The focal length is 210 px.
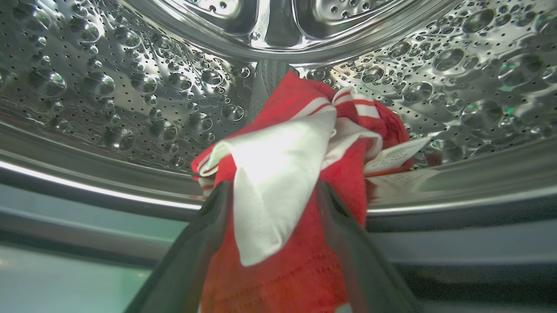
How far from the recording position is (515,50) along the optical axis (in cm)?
17.9

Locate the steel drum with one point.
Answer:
(130,86)
